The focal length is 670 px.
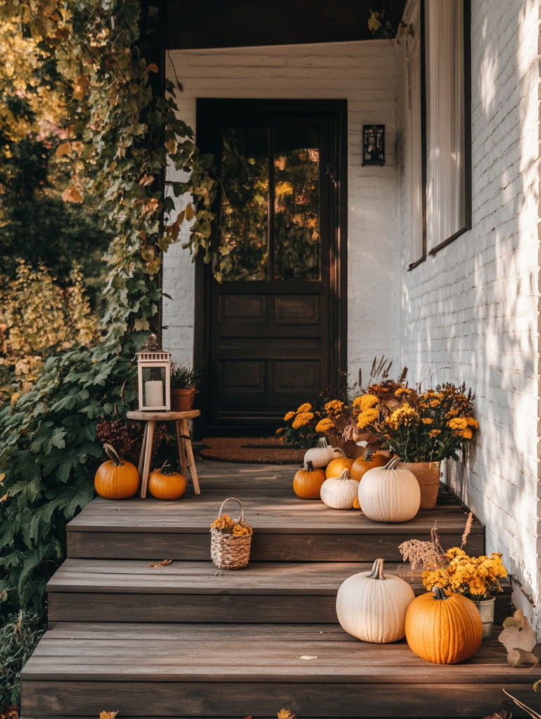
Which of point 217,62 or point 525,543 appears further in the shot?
point 217,62

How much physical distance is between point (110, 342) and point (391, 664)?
235 cm

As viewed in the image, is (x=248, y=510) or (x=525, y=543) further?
(x=248, y=510)

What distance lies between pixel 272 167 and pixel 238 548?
3.26 meters

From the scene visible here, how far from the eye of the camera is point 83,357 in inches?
148

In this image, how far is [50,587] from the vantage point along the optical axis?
241cm

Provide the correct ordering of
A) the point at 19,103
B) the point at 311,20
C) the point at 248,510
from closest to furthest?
the point at 248,510 → the point at 311,20 → the point at 19,103

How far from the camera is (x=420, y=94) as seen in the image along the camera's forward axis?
13.3ft

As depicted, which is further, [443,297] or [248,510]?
[443,297]

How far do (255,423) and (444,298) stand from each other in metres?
1.99

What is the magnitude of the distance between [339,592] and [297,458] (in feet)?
6.60

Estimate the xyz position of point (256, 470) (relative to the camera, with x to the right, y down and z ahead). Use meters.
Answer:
(-0.08, 0.65, 3.94)

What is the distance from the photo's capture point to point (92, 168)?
148 inches

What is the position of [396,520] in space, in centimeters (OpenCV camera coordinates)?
(50, 64, 268)

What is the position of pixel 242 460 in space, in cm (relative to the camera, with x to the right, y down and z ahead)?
(-17, 63, 418)

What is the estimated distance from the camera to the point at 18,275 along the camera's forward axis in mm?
7695

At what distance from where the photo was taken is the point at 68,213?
8.24m

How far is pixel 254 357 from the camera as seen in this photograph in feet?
16.4

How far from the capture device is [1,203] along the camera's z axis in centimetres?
796

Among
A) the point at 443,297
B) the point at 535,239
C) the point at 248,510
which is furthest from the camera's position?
the point at 443,297

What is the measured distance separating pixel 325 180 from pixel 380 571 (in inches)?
136

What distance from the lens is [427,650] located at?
79.9 inches

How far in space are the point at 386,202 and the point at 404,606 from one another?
11.3 feet
